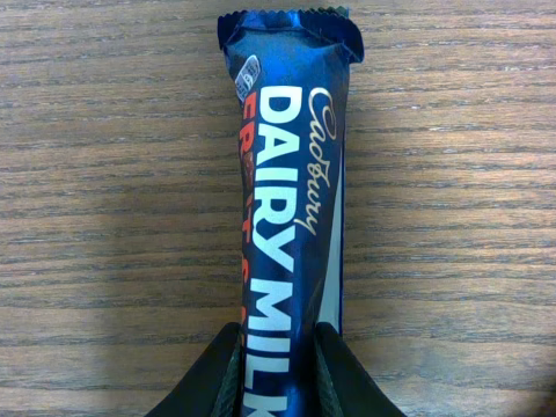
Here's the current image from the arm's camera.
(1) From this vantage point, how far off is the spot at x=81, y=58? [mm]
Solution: Approx. 111 mm.
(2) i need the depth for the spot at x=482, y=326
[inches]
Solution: Approx. 4.2 in.
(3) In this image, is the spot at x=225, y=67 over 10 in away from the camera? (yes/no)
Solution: No.
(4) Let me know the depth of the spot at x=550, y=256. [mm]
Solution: Approx. 108 mm.
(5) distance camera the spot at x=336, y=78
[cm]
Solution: Approx. 8.6 cm.
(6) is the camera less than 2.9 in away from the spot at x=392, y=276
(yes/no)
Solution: No.
